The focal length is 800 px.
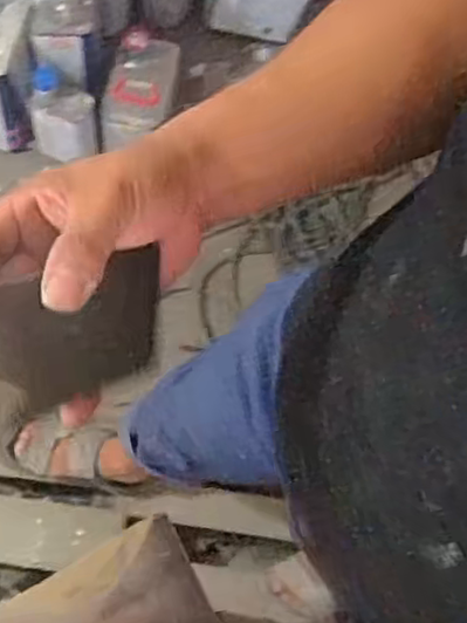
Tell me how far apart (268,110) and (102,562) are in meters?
0.240

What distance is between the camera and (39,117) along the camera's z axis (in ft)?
4.479

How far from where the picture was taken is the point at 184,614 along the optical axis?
1.037 ft

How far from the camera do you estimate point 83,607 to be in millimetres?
293

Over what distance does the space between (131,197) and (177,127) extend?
0.060 m

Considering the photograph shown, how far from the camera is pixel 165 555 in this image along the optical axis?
1.024 ft

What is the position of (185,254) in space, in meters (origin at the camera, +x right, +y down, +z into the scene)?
(-0.025, -0.028, 0.404)

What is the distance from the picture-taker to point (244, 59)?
1.647m

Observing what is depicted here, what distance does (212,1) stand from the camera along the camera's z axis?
5.134ft

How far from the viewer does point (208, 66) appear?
1600mm

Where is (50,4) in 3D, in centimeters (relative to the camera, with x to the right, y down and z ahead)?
(-30.7, -51.2, 131.5)

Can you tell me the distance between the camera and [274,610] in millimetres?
1225

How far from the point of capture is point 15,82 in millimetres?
1318

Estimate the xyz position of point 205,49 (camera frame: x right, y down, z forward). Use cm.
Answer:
(-6.2, -51.0, 159.1)
